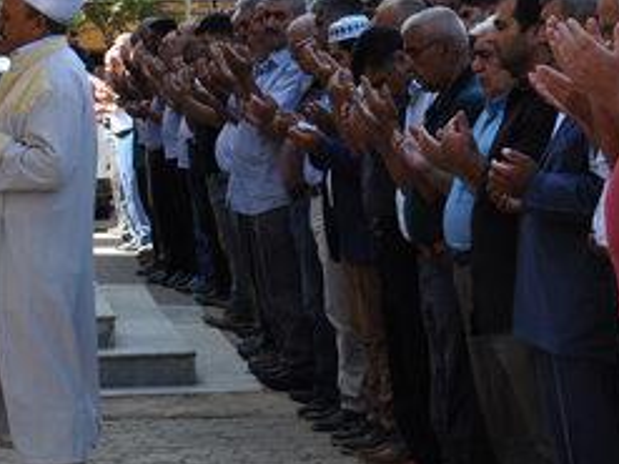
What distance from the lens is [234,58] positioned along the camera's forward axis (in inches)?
591

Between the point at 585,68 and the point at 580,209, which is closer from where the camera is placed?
the point at 585,68

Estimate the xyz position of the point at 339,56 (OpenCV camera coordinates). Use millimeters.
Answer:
(146, -851, 13159)

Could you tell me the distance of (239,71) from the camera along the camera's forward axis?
15.0 metres

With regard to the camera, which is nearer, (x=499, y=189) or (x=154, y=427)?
(x=499, y=189)

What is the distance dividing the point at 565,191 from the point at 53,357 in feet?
6.58

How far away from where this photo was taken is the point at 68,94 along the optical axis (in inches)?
378

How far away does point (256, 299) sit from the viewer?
15755 millimetres

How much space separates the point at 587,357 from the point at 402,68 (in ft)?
10.9

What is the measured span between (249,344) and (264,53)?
197 cm

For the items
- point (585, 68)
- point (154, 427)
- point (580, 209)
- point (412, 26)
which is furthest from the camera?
point (154, 427)

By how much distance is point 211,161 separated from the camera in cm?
1794

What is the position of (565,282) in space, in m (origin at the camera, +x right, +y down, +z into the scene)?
(0.80, 0.16, 8.60)

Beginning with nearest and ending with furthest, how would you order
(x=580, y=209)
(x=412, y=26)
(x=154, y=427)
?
(x=580, y=209) < (x=412, y=26) < (x=154, y=427)

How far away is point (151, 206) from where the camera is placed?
21.8 metres

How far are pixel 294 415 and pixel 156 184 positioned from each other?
300 inches

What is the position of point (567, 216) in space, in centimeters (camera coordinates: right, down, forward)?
(82, -5, 863)

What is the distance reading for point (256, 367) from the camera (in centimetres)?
1508

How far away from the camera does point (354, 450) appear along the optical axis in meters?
12.5

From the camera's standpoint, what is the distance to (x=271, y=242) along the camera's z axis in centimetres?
1458

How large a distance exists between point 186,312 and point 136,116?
3.16m

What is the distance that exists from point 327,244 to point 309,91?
4.85 ft

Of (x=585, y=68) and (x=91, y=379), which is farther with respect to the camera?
(x=91, y=379)
